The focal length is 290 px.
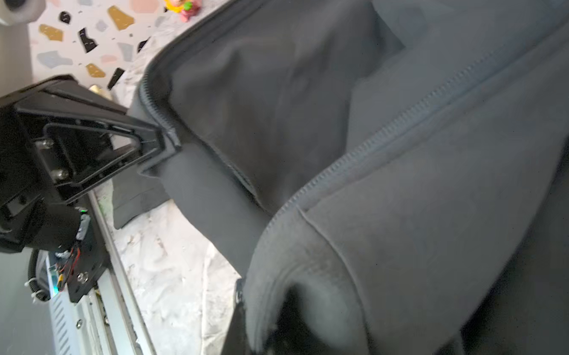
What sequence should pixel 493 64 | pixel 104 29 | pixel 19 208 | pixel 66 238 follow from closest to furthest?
pixel 493 64
pixel 19 208
pixel 66 238
pixel 104 29

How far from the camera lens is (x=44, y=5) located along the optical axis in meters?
0.15

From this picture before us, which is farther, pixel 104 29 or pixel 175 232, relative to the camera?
pixel 104 29

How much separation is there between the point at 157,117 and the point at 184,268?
0.627ft

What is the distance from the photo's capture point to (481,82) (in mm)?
110

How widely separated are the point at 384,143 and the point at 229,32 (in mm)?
148

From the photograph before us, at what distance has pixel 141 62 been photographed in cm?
54.0

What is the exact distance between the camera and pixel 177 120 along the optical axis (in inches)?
6.87

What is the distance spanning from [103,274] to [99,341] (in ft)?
0.24

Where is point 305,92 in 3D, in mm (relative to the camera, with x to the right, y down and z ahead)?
(15, -61, 216)

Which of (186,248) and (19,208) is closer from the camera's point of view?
(19,208)

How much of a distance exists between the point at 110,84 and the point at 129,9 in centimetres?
16.4

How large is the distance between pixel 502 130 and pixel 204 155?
148 mm

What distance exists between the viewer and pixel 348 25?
22.1cm

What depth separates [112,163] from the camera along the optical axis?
17.4 centimetres

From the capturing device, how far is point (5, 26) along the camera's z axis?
0.14 m

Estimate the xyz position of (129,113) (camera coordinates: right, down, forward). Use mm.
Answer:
(-97, -37, 168)

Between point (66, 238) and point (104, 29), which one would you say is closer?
point (66, 238)

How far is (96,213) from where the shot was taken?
1.373 ft

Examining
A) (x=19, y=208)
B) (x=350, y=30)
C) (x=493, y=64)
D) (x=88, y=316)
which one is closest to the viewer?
(x=493, y=64)

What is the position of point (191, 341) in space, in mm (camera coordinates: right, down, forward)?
(-89, 143, 273)

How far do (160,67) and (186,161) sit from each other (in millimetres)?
64

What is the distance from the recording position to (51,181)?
16.5 cm
